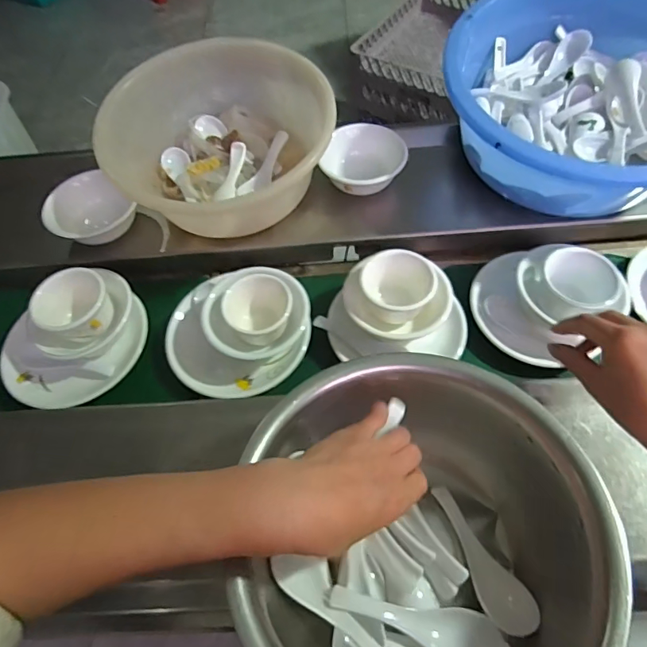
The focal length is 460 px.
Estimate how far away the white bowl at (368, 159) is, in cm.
58.4
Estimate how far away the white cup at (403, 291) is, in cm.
50.5
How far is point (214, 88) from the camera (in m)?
0.510
